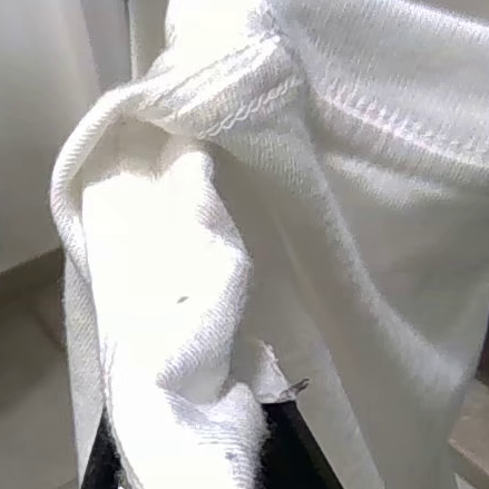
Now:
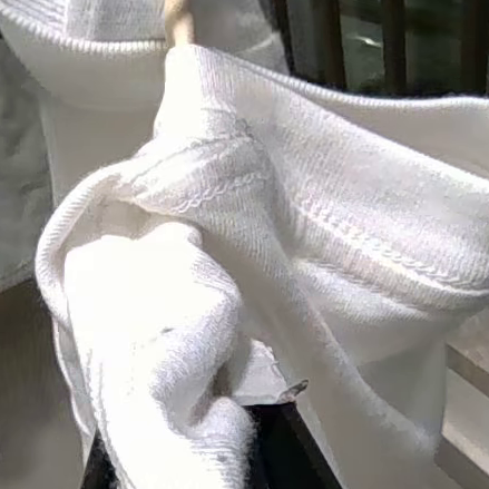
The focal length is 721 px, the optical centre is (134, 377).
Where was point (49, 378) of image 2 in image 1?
out of view
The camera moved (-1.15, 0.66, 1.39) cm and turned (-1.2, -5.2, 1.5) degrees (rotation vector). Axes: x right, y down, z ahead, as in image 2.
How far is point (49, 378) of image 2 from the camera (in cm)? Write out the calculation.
In image 1: out of view, so can't triangulate
Estimated depth ≈ 144.0 cm
